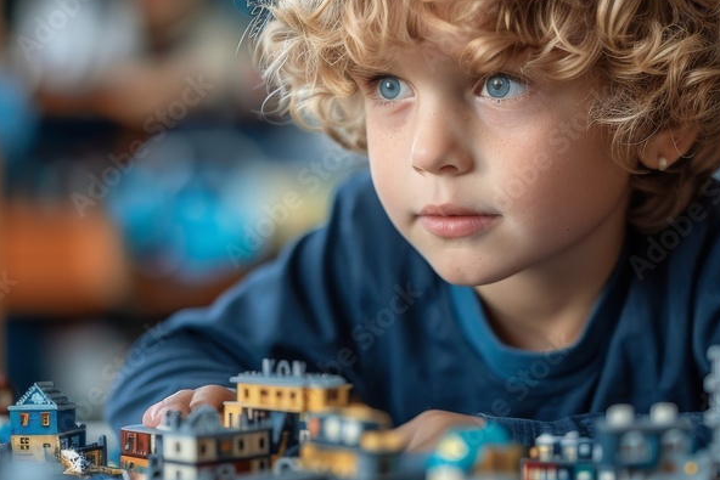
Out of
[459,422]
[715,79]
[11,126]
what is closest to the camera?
[459,422]

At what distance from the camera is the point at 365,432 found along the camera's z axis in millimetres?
657

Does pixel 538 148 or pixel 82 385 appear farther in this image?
pixel 82 385

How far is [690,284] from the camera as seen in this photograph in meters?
1.07

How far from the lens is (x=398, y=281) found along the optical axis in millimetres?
1189

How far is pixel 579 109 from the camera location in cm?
92

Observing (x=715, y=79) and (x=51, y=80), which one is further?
(x=51, y=80)

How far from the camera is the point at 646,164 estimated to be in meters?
1.02

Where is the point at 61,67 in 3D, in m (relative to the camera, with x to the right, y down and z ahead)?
(-0.58, -0.34, 2.49)

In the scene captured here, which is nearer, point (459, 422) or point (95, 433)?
point (459, 422)

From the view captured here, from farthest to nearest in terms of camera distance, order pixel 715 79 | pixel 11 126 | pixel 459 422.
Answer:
pixel 11 126
pixel 715 79
pixel 459 422

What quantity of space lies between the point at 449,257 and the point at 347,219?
0.32 m

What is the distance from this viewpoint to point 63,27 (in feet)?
8.02

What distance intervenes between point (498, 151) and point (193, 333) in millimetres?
404

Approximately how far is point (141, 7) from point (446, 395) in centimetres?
158

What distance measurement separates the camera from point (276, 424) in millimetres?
774

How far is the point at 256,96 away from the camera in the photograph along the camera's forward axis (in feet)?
8.57

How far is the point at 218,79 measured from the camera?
253 cm

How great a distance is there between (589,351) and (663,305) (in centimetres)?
8

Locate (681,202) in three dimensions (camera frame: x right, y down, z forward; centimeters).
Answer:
(28, -3, 109)

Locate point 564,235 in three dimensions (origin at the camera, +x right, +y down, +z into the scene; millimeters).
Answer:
(154, -4, 946)

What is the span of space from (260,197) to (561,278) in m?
1.51

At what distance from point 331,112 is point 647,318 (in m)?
0.35
